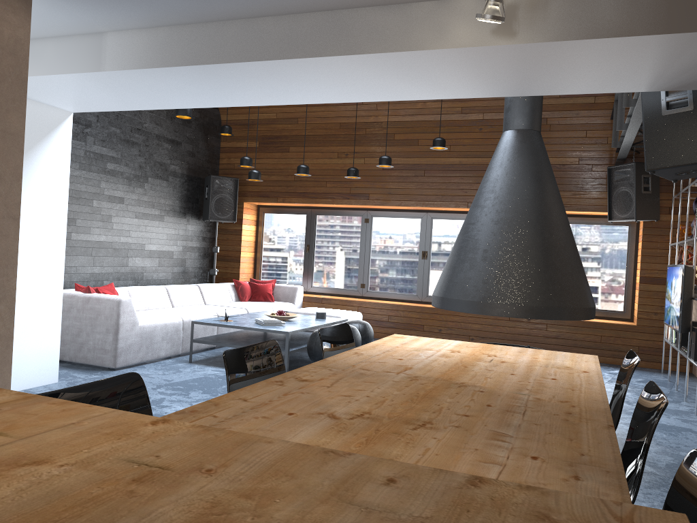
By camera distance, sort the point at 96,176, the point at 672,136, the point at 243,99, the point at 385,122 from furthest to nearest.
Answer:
the point at 385,122, the point at 96,176, the point at 243,99, the point at 672,136

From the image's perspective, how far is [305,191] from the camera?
9.36 meters

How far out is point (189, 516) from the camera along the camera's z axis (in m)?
0.61

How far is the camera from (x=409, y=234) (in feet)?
30.3

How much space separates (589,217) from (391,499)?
329 inches

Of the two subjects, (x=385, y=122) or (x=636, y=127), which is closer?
(x=636, y=127)

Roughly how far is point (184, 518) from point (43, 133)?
4.87 metres

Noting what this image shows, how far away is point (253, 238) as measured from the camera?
10103mm

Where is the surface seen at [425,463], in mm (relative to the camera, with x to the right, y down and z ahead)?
(180, 476, 1416)

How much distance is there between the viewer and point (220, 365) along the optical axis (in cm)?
617

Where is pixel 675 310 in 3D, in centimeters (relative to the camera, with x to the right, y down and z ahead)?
(318, 49, 586)

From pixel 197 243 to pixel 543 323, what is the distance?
5293 millimetres

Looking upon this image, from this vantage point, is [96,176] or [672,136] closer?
[672,136]

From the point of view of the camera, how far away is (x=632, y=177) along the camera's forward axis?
7.14m

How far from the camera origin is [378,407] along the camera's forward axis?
6.29ft

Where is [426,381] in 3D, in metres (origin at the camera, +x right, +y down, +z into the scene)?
(0.31, 0.48, 2.37)

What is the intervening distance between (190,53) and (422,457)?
2870 millimetres

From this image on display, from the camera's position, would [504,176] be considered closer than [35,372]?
Yes

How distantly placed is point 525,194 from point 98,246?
5.46m

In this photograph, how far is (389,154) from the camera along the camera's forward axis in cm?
888

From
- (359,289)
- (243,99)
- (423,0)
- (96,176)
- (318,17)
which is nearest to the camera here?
(423,0)

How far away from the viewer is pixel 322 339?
9.85ft

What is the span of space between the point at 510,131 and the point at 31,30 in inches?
130
